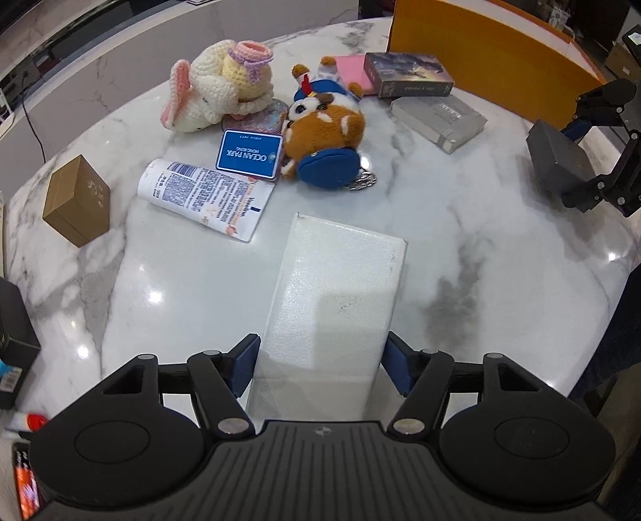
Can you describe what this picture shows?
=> My gripper is positioned around a white rectangular box on a marble-patterned table, with plush toys, a tube, a blue card and several small boxes further back.
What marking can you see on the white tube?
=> It has printed text in blue and other dark colours.
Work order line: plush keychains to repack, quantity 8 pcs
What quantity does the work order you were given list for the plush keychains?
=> 8 pcs
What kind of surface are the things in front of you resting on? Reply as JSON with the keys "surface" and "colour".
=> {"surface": "marble-patterned tabletop", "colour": "white with grey veins"}
I want to know how far the lotion tube located at column 206, row 196 is from the spot at pixel column 172, row 168. Reply in plain English.
=> The distance of the lotion tube located at column 206, row 196 from the spot at pixel column 172, row 168 is about 4.3cm.
